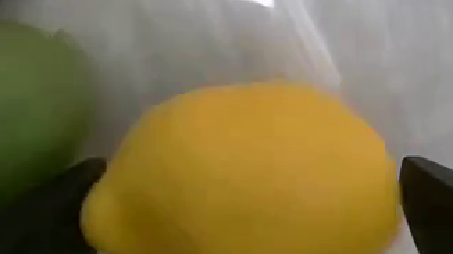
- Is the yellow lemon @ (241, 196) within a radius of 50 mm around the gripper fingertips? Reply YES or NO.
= YES
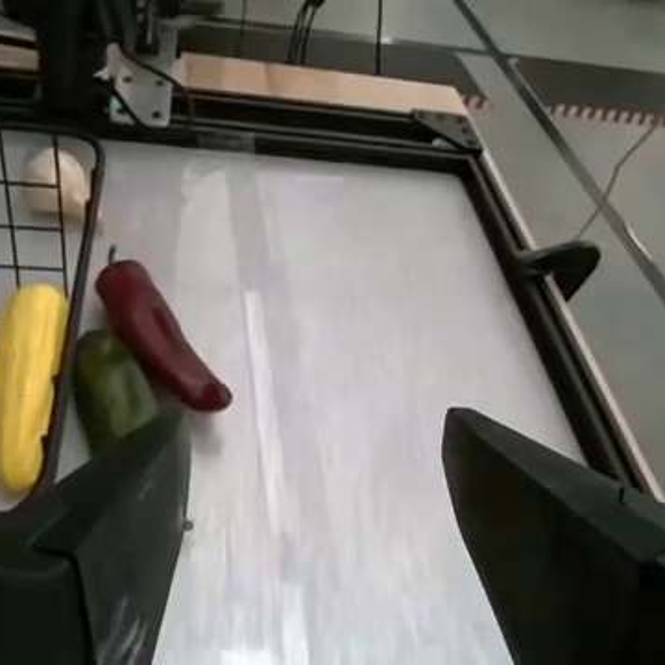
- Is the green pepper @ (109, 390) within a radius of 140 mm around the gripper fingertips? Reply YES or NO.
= NO
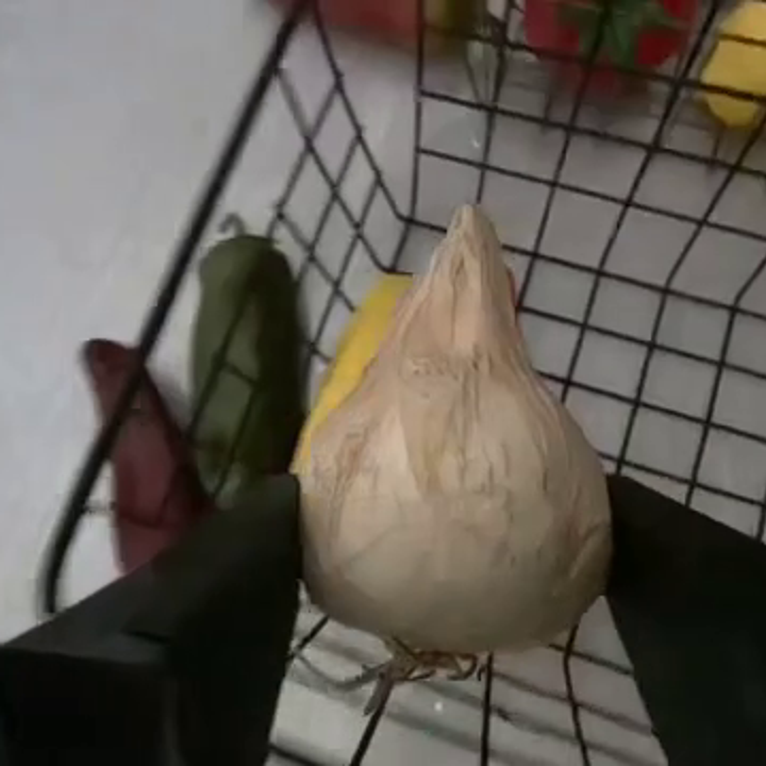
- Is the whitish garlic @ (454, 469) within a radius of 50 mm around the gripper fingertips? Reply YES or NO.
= YES
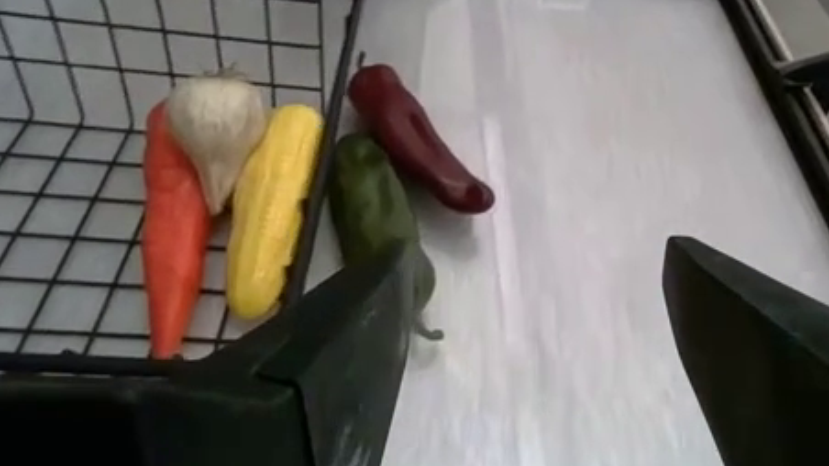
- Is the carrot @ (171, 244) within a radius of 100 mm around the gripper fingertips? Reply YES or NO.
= NO
